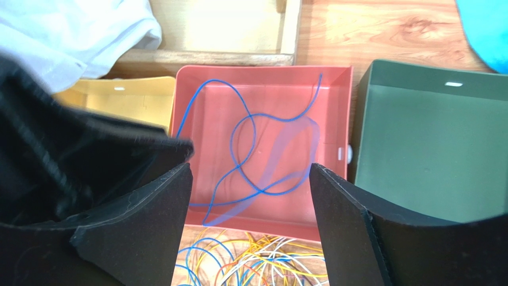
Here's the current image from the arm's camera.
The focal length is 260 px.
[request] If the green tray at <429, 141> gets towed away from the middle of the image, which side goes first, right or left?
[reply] right
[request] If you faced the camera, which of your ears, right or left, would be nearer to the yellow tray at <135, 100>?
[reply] right
